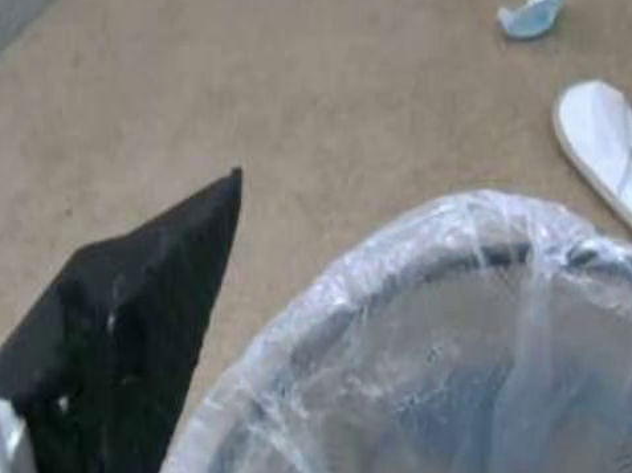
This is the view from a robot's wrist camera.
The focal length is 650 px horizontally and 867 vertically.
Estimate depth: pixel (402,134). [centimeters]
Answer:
Around 81.6 centimeters.
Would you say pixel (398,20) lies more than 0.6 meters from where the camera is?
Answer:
Yes.
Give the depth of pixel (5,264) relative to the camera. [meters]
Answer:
Around 0.790 meters.
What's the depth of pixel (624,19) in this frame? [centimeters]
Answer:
Around 90.5 centimeters.
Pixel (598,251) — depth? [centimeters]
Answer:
Around 24.6 centimeters.
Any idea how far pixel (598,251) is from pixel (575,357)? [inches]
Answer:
Around 1.5 inches.
